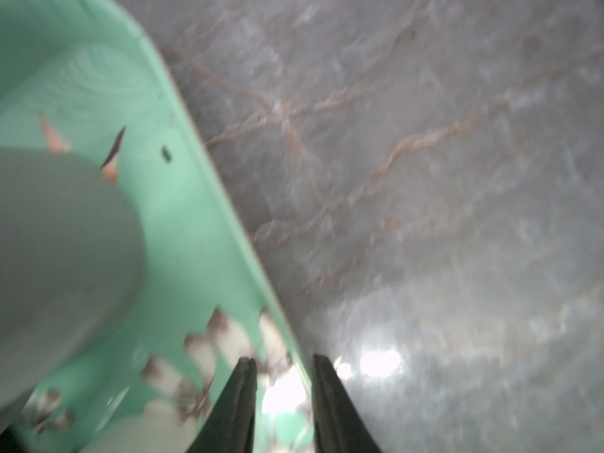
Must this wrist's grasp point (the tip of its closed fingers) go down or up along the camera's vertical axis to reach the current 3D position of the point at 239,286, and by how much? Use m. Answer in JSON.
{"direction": "up", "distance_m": 0.025}

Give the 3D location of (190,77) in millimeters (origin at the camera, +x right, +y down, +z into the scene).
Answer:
(-43, -54, 95)

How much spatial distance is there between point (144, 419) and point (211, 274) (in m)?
0.088

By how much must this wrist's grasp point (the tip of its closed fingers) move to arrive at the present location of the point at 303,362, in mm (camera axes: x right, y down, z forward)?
(9, 6, 17)

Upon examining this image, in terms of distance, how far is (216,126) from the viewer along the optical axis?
98 millimetres

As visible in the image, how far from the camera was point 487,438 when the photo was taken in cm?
12.0

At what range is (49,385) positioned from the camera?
0.127 metres

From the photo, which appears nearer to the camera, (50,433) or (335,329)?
(335,329)

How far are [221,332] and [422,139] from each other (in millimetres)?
113

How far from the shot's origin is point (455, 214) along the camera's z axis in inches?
4.00

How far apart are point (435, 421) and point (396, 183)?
0.103 metres

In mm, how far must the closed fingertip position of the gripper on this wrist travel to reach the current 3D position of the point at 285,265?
37

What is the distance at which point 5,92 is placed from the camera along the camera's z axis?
97mm

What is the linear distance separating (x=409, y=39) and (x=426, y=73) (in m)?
0.012

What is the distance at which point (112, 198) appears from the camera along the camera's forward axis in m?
0.099

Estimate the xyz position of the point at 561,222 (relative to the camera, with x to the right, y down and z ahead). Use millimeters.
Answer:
(95, -1, 101)

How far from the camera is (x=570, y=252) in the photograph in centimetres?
10.3

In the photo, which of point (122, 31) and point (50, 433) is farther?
point (50, 433)

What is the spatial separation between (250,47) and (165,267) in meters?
0.092

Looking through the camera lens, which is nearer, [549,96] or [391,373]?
[549,96]

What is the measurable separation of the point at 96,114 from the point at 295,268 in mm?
103

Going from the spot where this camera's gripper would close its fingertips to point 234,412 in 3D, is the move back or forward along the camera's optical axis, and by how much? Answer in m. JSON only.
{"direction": "back", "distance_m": 0.030}

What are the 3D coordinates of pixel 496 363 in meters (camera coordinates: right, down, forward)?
(0.081, 0.054, 0.113)

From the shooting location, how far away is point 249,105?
0.096m

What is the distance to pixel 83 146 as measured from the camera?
102mm
